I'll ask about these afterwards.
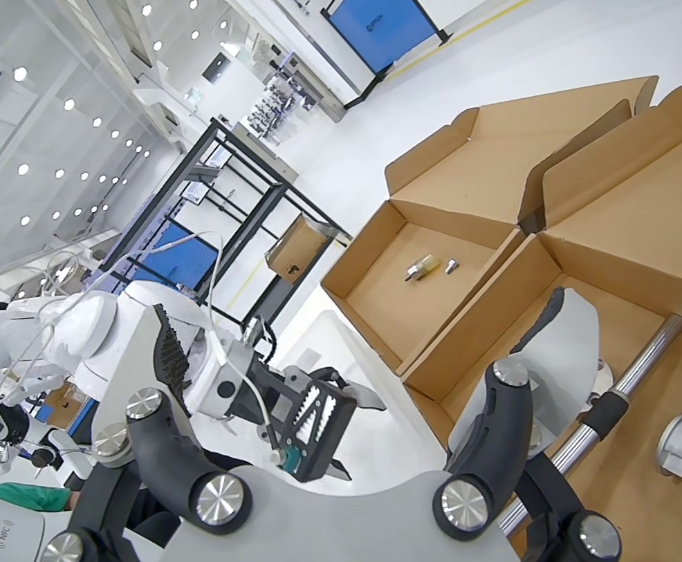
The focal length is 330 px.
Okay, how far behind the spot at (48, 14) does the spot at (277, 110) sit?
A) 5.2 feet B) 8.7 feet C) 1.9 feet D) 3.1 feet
A
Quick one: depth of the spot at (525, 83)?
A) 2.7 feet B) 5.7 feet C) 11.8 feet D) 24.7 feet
B
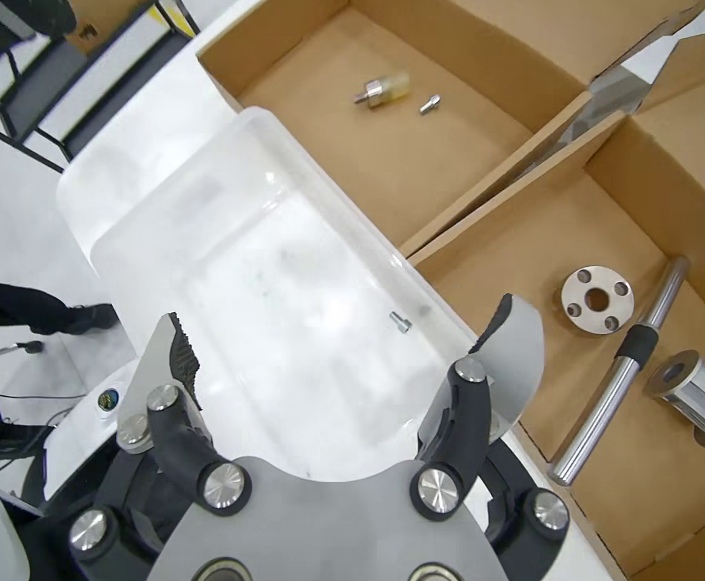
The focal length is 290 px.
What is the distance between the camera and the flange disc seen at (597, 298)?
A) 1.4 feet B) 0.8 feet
B
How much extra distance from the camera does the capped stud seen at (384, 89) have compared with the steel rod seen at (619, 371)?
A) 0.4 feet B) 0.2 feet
A
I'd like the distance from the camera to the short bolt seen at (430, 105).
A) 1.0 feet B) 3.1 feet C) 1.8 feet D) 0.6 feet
A
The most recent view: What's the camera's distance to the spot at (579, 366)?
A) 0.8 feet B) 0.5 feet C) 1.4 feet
A
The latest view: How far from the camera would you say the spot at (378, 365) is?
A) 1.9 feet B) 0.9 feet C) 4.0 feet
B
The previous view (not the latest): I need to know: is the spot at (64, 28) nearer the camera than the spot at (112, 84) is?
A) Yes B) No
A
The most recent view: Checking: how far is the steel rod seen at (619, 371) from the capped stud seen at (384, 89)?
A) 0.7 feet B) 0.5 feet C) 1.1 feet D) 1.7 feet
C
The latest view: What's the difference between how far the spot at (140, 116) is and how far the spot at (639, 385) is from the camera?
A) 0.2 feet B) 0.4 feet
B
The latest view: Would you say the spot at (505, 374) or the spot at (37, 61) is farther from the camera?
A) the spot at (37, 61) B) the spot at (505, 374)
A
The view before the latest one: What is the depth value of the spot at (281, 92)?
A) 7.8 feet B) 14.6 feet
B
